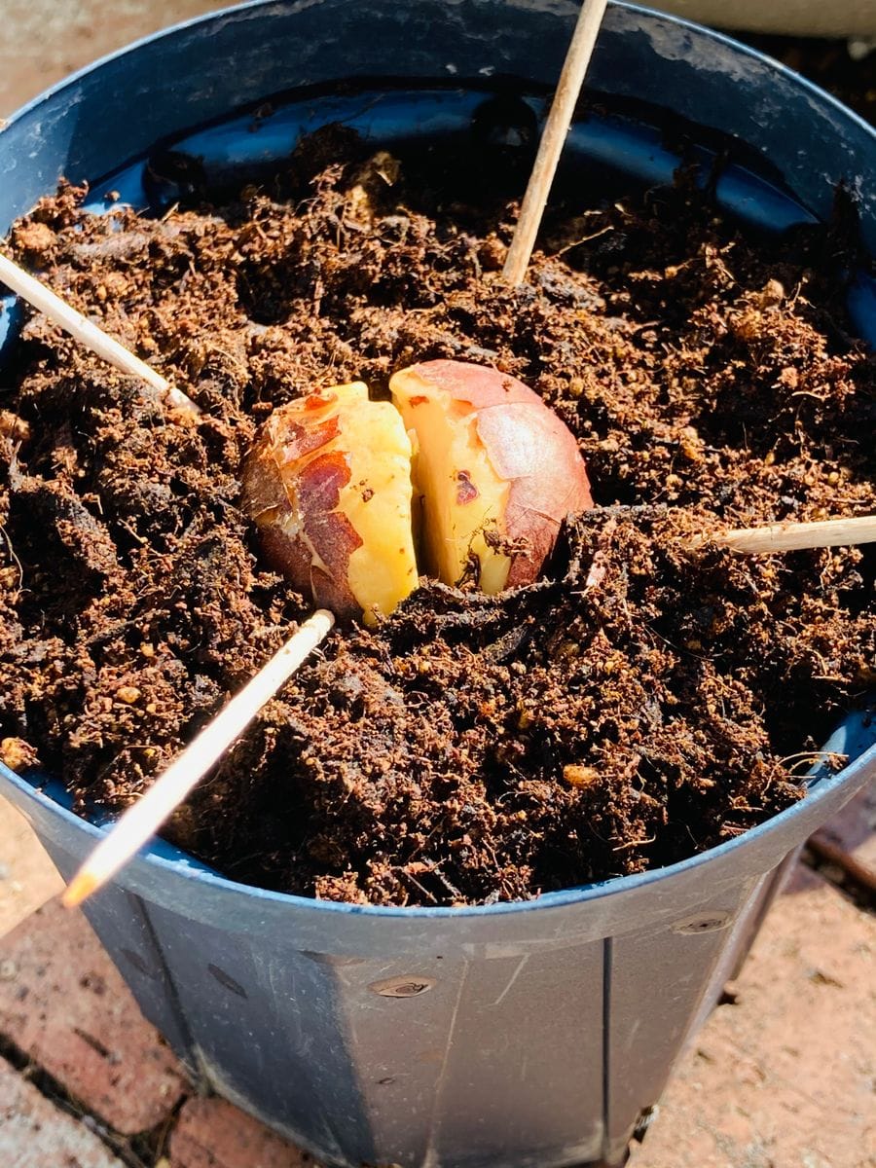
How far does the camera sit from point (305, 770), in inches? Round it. 8 in
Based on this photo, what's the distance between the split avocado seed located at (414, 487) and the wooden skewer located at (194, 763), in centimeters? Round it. 6 cm
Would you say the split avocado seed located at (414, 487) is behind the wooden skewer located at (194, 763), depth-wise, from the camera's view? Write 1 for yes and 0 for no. 1
